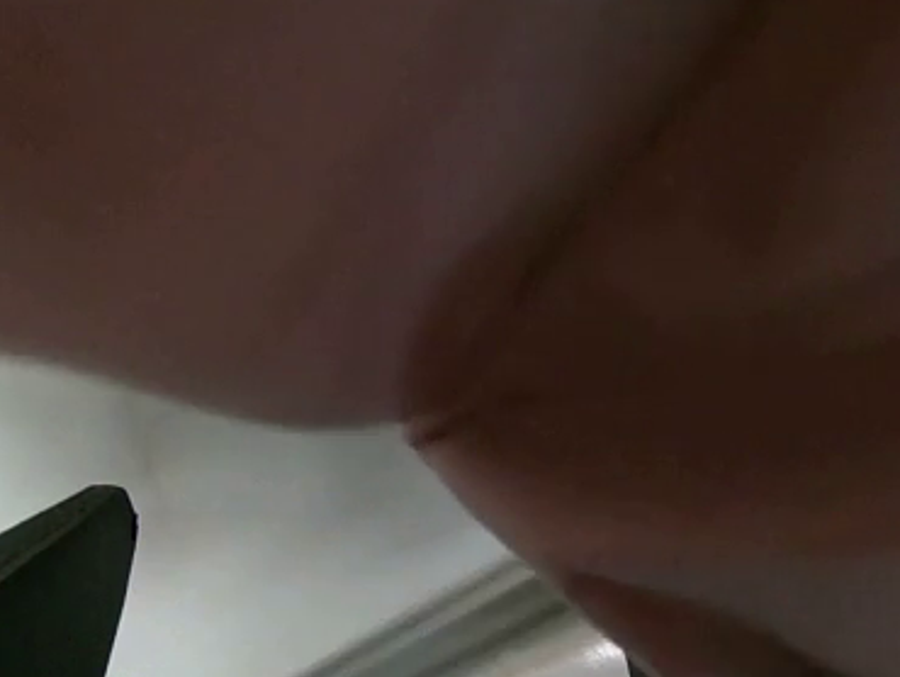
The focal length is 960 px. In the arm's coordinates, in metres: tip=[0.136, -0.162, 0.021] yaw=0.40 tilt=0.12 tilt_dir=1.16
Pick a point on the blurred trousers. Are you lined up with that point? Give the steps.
Blurred trousers: pixel (614, 174)
Where the gripper would land: (361, 446)
Gap right in the picture ≈ 0.035 m
Gap up in the picture ≈ 0.048 m
Picture right, in the arm's axes = (cos(yaw), sin(yaw)) = (cos(0.40), sin(0.40)) = (0.921, 0.389)
Picture up, in the arm's axes = (-sin(yaw), cos(yaw)) = (-0.389, 0.921)
Move = gap right × picture right + gap up × picture up = 0.035 × (0.921, 0.389) + 0.048 × (-0.389, 0.921) = (0.014, 0.058) m
New position = tip + move = (0.136, -0.162) + (0.014, 0.058) = (0.150, -0.104) m
Distance to move = √(0.014² + 0.058²) = 0.060 m
Lined up (within 0.02 m)? 0.060 ≥ 0.02, so no
